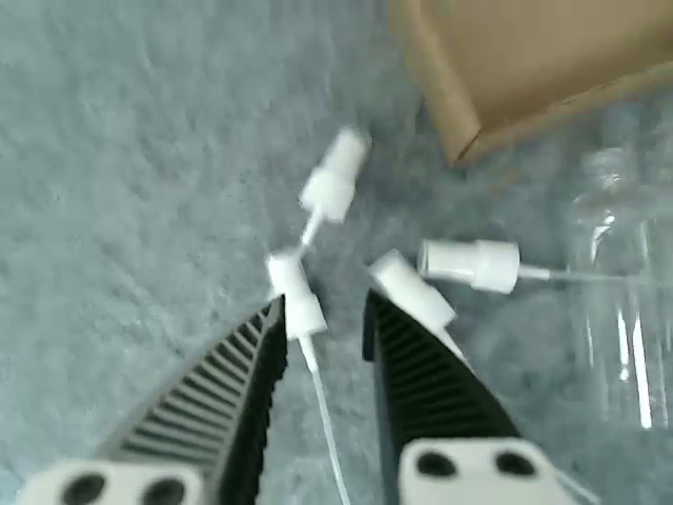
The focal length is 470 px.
[request] How far off is the spot at [538, 184] from whoever took this picture?
[reply] The camera is 23.3 cm from the spot at [538, 184].
[request] Guess how far the spot at [18, 268] is from the lens.
[reply] It's about 26.3 cm away.
[request] Estimate the distance between the camera and the spot at [621, 419].
[reply] 22.2 cm, roughly.
